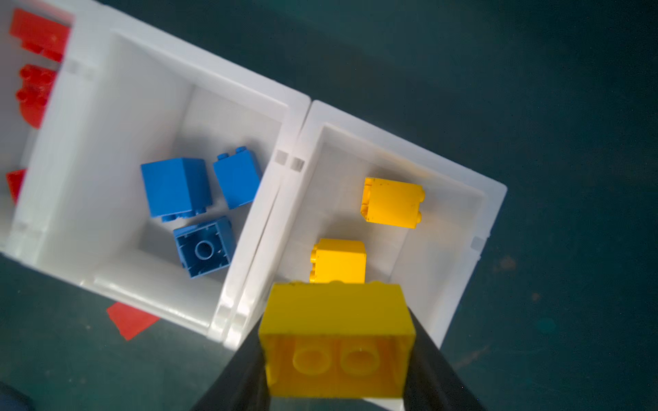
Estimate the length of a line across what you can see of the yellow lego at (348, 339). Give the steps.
Actual size ≈ 4.6 cm
Edges: (259, 339), (414, 339)
Apparent size = 414 − 259 = 155 px
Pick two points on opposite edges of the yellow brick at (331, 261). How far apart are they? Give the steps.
Actual size ≈ 4.3 cm
Edges: (310, 260), (365, 263)
Apparent size = √((365 − 310)² + (263 − 260)²) = 55 px
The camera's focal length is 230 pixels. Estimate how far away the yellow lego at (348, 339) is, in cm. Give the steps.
Depth = focal length × actual size / apparent size = 230 × 4.6 / 155 = 6.8 cm
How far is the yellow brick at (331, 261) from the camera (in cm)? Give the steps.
Depth = focal length × actual size / apparent size = 230 × 4.3 / 55 = 18.0 cm
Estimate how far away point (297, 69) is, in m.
0.20
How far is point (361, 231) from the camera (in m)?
0.21
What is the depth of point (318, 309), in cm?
7.5
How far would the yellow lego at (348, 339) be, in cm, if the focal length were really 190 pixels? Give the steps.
Depth = focal length × actual size / apparent size = 190 × 4.6 / 155 = 5.6 cm
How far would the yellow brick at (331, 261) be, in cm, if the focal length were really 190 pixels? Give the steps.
Depth = focal length × actual size / apparent size = 190 × 4.3 / 55 = 14.9 cm
